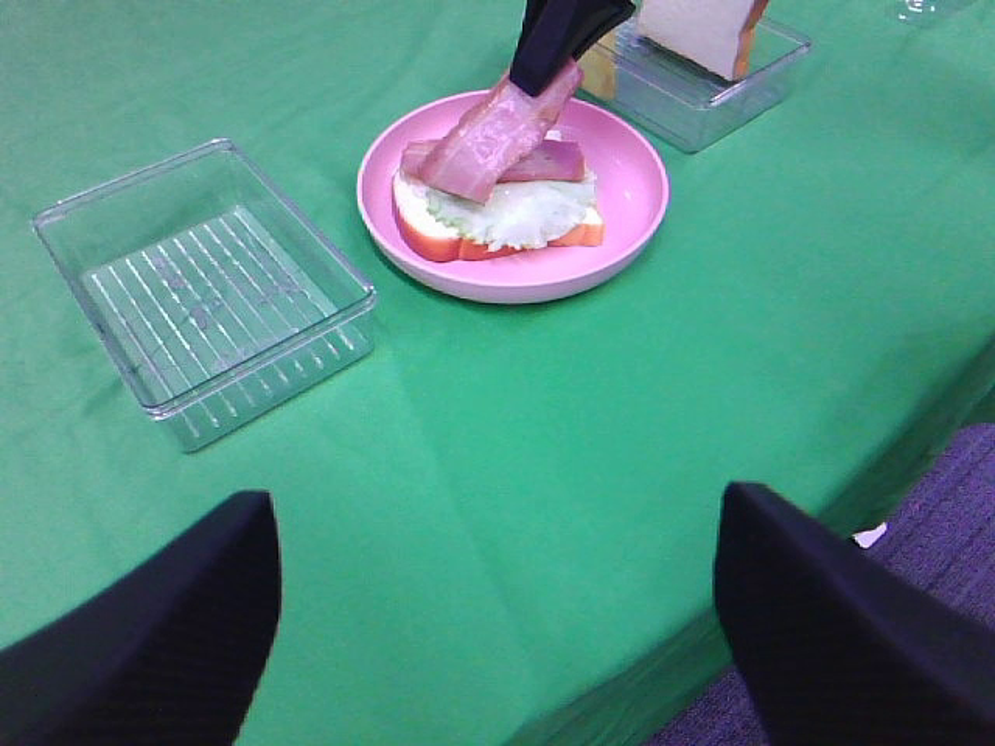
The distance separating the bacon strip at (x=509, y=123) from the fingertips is 396 millimeters.
